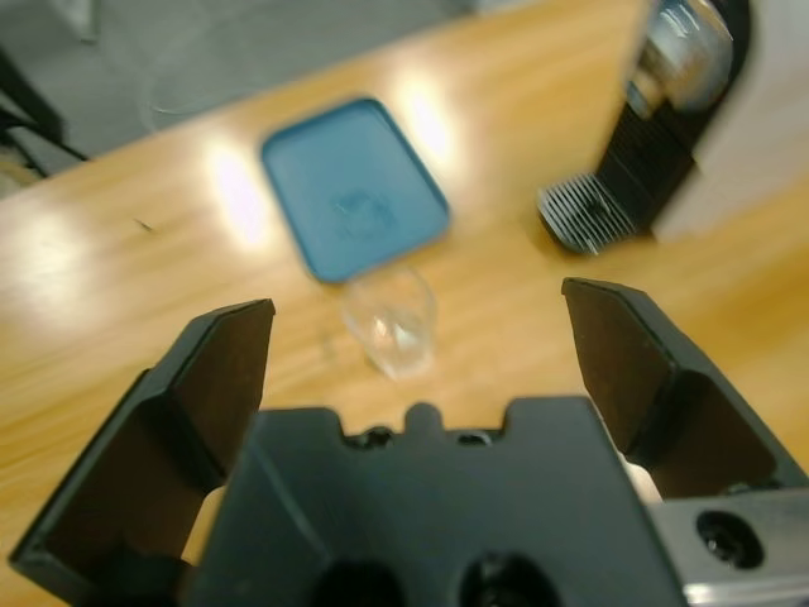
Query: Which side of the blue tray at (x=360, y=201) is the white coffee machine at (x=709, y=138) on in the image, left or right?
Result: right
Query: Is the blue tray at (x=360, y=201) under 10 cm across?
Result: no
Query: In this wrist-camera image, is the white coffee machine at (x=709, y=138) farther from the camera than the blue tray at (x=360, y=201) or closer to it?
Result: closer
